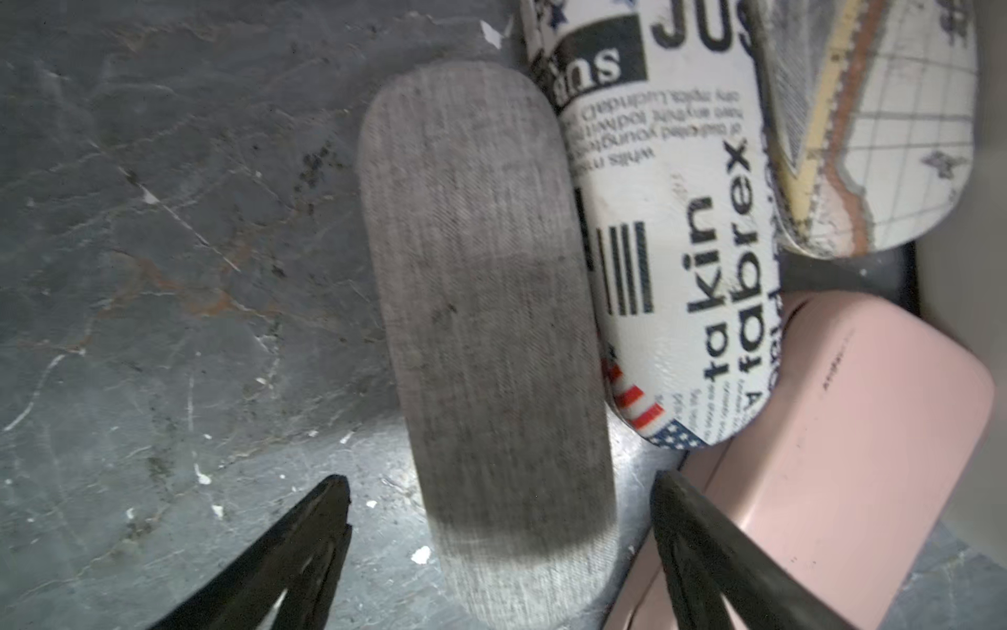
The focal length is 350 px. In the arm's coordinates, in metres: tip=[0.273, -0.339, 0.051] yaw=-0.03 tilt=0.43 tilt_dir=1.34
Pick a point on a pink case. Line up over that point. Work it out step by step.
Pink case: pixel (845, 436)
Where the gripper would land: (501, 492)
Gap right in the picture ≈ 0.110 m
Gap up in the picture ≈ 0.009 m
Picture right, in the arm's axes = (cos(yaw), sin(yaw)) = (cos(-0.03), sin(-0.03)) = (1.000, -0.030)
Picture up, in the arm's axes = (-sin(yaw), cos(yaw)) = (0.030, 1.000)
Move = gap right × picture right + gap up × picture up = 0.110 × (1.000, -0.030) + 0.009 × (0.030, 1.000) = (0.110, 0.006) m
Target = tip + move = (0.273, -0.339) + (0.110, 0.006) = (0.383, -0.333) m
Distance to move = √(0.110² + 0.006²) = 0.110 m
Lined up before moving (within 0.02 m)? 0.110 ≥ 0.02, so no
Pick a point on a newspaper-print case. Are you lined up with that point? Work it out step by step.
Newspaper-print case: pixel (670, 245)
Where the gripper would land: (501, 492)
Gap right in the picture ≈ 0.045 m
Gap up in the picture ≈ 0.063 m
Picture right, in the arm's axes = (cos(yaw), sin(yaw)) = (cos(-0.03), sin(-0.03)) = (1.000, -0.030)
Picture up, in the arm's axes = (-sin(yaw), cos(yaw)) = (0.030, 1.000)
Move = gap right × picture right + gap up × picture up = 0.045 × (1.000, -0.030) + 0.063 × (0.030, 1.000) = (0.047, 0.062) m
Target = tip + move = (0.273, -0.339) + (0.047, 0.062) = (0.320, -0.277) m
Distance to move = √(0.047² + 0.062²) = 0.078 m
Lined up (within 0.02 m)? 0.078 ≥ 0.02, so no
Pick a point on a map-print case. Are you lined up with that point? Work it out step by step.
Map-print case: pixel (898, 137)
Where the gripper would land: (501, 492)
Gap right in the picture ≈ 0.115 m
Gap up in the picture ≈ 0.093 m
Picture right, in the arm's axes = (cos(yaw), sin(yaw)) = (cos(-0.03), sin(-0.03)) = (1.000, -0.030)
Picture up, in the arm's axes = (-sin(yaw), cos(yaw)) = (0.030, 1.000)
Move = gap right × picture right + gap up × picture up = 0.115 × (1.000, -0.030) + 0.093 × (0.030, 1.000) = (0.118, 0.090) m
Target = tip + move = (0.273, -0.339) + (0.118, 0.090) = (0.391, -0.249) m
Distance to move = √(0.118² + 0.090²) = 0.148 m
Lined up (within 0.02 m)? 0.148 ≥ 0.02, so no
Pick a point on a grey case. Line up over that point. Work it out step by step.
Grey case: pixel (479, 273)
Where the gripper would land: (501, 492)
Gap right in the picture ≈ -0.006 m
Gap up in the picture ≈ 0.057 m
Picture right, in the arm's axes = (cos(yaw), sin(yaw)) = (cos(-0.03), sin(-0.03)) = (1.000, -0.030)
Picture up, in the arm's axes = (-sin(yaw), cos(yaw)) = (0.030, 1.000)
Move = gap right × picture right + gap up × picture up = -0.006 × (1.000, -0.030) + 0.057 × (0.030, 1.000) = (-0.004, 0.057) m
Target = tip + move = (0.273, -0.339) + (-0.004, 0.057) = (0.269, -0.282) m
Distance to move = √((-0.004)² + 0.057²) = 0.057 m
Lined up before moving (within 0.02 m)? 0.057 ≥ 0.02, so no
